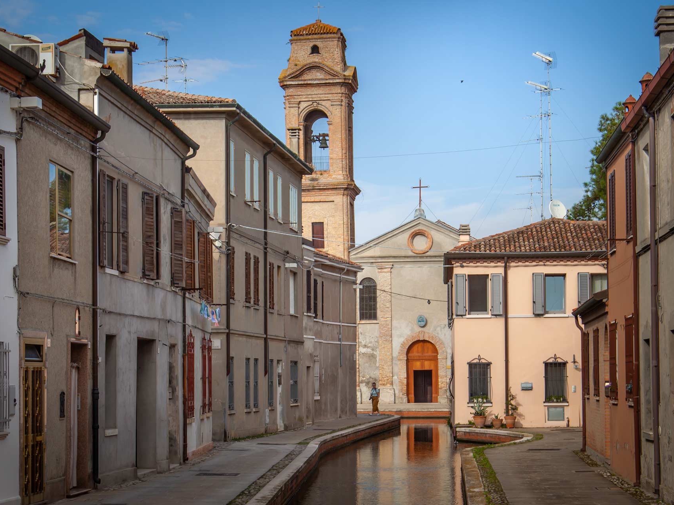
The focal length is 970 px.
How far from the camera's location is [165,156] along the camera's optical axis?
1868 cm

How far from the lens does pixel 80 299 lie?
45.7 feet

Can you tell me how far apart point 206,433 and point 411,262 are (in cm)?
3359

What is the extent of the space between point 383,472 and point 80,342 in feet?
35.5

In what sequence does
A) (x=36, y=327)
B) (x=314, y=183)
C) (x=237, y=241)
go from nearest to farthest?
(x=36, y=327) < (x=237, y=241) < (x=314, y=183)

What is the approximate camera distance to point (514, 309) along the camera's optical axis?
34.0 m

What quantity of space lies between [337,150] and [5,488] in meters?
43.0

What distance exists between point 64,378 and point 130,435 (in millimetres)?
3355

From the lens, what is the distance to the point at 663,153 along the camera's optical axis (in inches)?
539

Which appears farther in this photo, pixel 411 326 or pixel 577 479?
pixel 411 326

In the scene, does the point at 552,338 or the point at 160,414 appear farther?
the point at 552,338

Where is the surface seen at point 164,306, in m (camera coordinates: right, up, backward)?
(-3.27, -1.03, -18.42)

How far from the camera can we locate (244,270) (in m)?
28.3

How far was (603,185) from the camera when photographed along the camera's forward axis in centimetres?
4169

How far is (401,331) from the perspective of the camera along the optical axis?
55.0 m

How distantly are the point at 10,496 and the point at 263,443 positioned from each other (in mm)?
14503

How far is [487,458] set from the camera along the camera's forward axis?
21.3m

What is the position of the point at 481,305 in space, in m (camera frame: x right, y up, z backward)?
(5.14, -1.90, -34.52)

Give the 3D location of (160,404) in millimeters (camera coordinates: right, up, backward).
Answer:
(-3248, -2795, -17887)

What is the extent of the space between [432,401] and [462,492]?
36.7 metres

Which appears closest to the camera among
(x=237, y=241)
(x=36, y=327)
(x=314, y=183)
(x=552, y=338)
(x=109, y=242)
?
(x=36, y=327)

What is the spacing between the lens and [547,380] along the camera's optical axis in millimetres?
33597
